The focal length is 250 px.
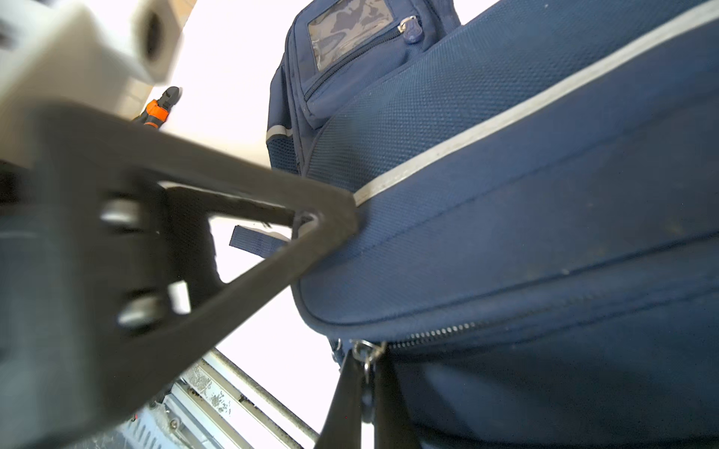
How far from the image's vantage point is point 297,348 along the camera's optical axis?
252 mm

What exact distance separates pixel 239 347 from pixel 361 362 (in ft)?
0.81

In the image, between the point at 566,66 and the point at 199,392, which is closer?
the point at 566,66

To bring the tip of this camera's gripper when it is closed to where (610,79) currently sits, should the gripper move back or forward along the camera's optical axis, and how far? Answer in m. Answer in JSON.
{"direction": "back", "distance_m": 0.019}

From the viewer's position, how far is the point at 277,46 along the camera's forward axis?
37.9 cm

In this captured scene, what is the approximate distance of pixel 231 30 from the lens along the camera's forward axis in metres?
0.43

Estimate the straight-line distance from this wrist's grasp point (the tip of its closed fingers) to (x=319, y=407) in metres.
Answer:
0.18

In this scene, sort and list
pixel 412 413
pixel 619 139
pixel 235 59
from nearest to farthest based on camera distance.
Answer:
pixel 619 139 → pixel 412 413 → pixel 235 59

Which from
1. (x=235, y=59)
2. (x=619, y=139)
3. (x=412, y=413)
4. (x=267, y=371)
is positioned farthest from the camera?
(x=235, y=59)

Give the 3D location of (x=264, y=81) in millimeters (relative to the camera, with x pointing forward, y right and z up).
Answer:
(368, -144, 192)

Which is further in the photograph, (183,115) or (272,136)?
(183,115)

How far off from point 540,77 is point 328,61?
8.47 inches

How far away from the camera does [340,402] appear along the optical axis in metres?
0.07

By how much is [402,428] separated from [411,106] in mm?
110

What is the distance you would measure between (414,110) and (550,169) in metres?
0.06

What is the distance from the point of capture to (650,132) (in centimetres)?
6.9

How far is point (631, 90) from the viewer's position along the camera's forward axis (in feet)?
0.24

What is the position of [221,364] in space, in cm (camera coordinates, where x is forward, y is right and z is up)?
(27.6, -15.5, -14.7)

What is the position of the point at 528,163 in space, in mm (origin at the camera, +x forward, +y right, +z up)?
(81, 53, 17)

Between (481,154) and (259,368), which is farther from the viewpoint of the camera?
(259,368)

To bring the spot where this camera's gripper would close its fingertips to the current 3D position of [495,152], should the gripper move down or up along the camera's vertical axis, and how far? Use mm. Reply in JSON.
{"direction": "up", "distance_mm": 72}

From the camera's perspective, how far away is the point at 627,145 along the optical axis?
0.233ft

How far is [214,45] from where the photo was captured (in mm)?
440

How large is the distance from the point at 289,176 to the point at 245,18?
1.616ft

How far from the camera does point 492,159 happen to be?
86 mm

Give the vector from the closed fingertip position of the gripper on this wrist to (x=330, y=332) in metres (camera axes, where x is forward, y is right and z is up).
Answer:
(0.010, -0.014, 0.007)

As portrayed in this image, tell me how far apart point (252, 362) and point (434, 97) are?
28.5 centimetres
